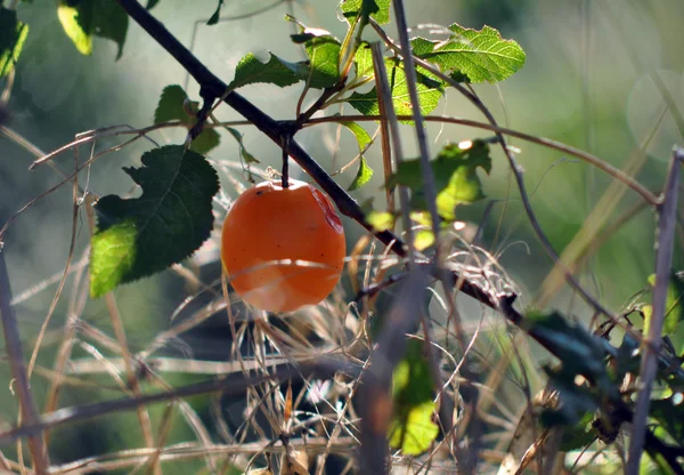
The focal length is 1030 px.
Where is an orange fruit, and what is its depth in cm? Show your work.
Position in the image: (283, 246)
Edges: (279, 182), (286, 311)
Span in the image = sqrt((286 - 279)^2 + (311 - 182)^2) = 129 px
True span ≈ 3.2 cm
Distance = focal length * true span / span in the image = 1030 * 3.2 / 129 = 25.6 cm
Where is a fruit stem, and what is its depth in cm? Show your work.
Position in the image: (285, 162)
Edges: (285, 188), (286, 135)
Span in the image = sqrt((286 - 285)^2 + (188 - 135)^2) = 53 px
True span ≈ 1.4 cm
Distance = focal length * true span / span in the image = 1030 * 1.4 / 53 = 27.2 cm
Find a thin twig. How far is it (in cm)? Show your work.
Position in the image: (518, 135)
Edges: (309, 121), (654, 196)
Span in the image = sqrt((654 - 309)^2 + (196 - 121)^2) = 353 px
True span ≈ 8.1 cm
Distance = focal length * true span / span in the image = 1030 * 8.1 / 353 = 23.6 cm
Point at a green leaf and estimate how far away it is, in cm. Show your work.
Position in the image: (153, 218)
Edges: (90, 294), (204, 159)
Span in the image = sqrt((204 - 90)^2 + (294 - 159)^2) = 177 px
True span ≈ 4.4 cm
Distance = focal length * true span / span in the image = 1030 * 4.4 / 177 = 25.6 cm
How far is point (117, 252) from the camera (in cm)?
25.2
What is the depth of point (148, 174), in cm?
26.6
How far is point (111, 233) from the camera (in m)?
0.25
